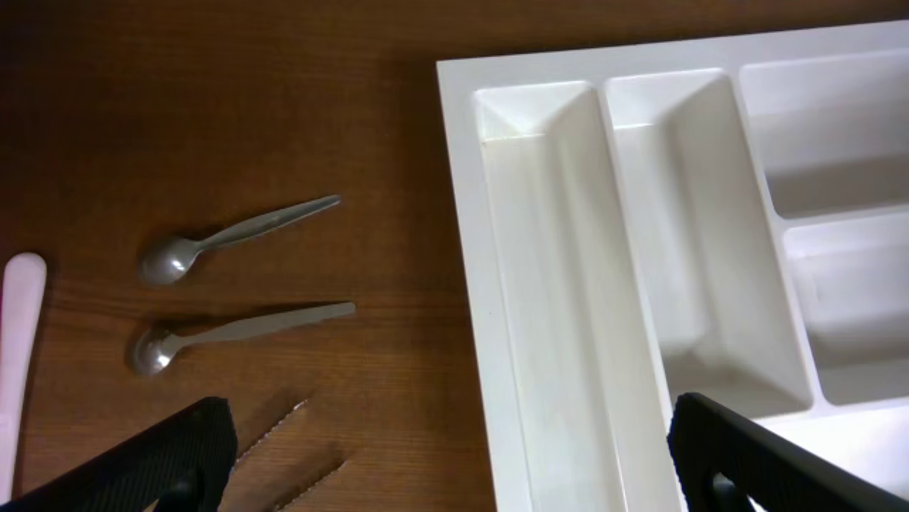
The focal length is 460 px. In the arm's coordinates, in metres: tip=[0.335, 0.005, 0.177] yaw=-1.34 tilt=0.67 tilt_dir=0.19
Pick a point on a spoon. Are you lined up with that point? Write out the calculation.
Spoon: pixel (165, 263)
Going straight down, the gripper lands at: (442, 379)
Gap right in the image ≈ -0.167 m
Gap up in the image ≈ 0.066 m
Image right, in the arm's axes = (cos(yaw), sin(yaw)) = (cos(-1.34), sin(-1.34)) = (0.229, -0.973)
Image up, in the arm's axes = (-sin(yaw), cos(yaw)) = (0.973, 0.229)
Move = gap right · image right + gap up · image up = -0.167 · (0.229, -0.973) + 0.066 · (0.973, 0.229) = (0.026, 0.178) m
Goal = tip + move = (0.335, 0.005) + (0.026, 0.178) = (0.361, 0.183) m
Length of the move = √(0.026² + 0.178²) = 0.180 m
Lined up (within 0.02 m)? 0.180 ≥ 0.02, so no
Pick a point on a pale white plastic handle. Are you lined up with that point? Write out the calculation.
Pale white plastic handle: pixel (26, 269)
Going straight down, the gripper lands at: (442, 379)
Gap right in the image ≈ -0.249 m
Gap up in the image ≈ 0.061 m
Image right, in the arm's axes = (cos(yaw), sin(yaw)) = (cos(-1.34), sin(-1.34)) = (0.229, -0.973)
Image up, in the arm's axes = (-sin(yaw), cos(yaw)) = (0.973, 0.229)
Move = gap right · image right + gap up · image up = -0.249 · (0.229, -0.973) + 0.061 · (0.973, 0.229) = (0.002, 0.256) m
Goal = tip + move = (0.335, 0.005) + (0.002, 0.256) = (0.337, 0.261) m
Length of the move = √(0.002² + 0.256²) = 0.256 m
Lined up (within 0.02 m)? 0.256 ≥ 0.02, so no
